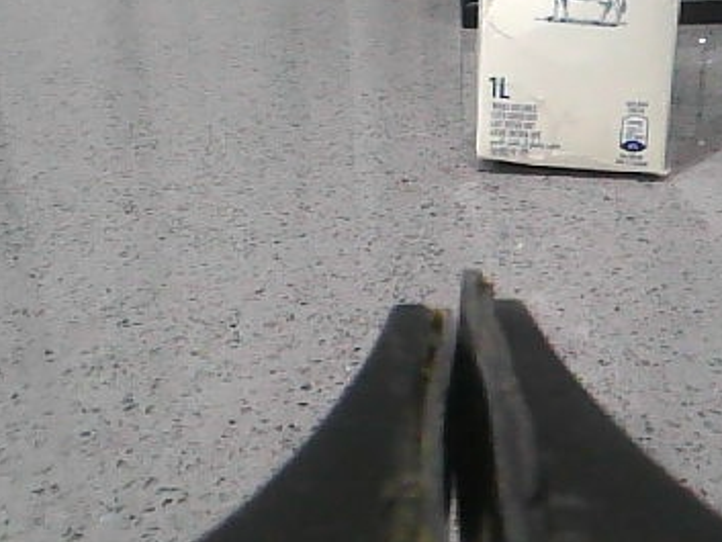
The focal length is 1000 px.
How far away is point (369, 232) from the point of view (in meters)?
0.355

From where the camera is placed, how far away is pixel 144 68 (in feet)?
1.770

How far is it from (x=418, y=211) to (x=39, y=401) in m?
0.146

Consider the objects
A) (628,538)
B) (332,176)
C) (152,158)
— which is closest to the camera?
(628,538)

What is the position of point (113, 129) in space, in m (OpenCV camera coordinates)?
(-0.110, -0.064, 0.457)

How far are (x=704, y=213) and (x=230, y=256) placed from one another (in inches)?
6.61

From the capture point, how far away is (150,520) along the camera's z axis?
9.36 inches

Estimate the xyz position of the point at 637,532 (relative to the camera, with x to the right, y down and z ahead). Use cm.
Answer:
(1.9, 1.8, 7.2)

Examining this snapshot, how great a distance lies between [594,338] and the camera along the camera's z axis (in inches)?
11.32

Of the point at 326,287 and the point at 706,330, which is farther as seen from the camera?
the point at 326,287

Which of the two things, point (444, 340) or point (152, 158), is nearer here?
point (444, 340)

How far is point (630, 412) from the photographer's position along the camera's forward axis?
10.16 inches

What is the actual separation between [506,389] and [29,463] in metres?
0.189

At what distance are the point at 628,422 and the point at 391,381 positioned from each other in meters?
0.169

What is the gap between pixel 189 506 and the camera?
0.790 ft

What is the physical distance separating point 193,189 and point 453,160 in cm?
10.4

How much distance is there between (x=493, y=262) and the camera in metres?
0.331

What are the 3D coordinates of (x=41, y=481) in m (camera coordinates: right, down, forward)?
(-0.074, 0.048, 0.252)

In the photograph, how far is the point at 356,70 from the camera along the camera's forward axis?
1.708 ft

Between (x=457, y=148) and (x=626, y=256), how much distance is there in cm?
11.1

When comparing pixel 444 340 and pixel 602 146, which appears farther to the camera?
pixel 602 146

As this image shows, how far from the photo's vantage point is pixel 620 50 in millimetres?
355

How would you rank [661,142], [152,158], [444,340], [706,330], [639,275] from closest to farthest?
[444,340] < [706,330] < [639,275] < [661,142] < [152,158]
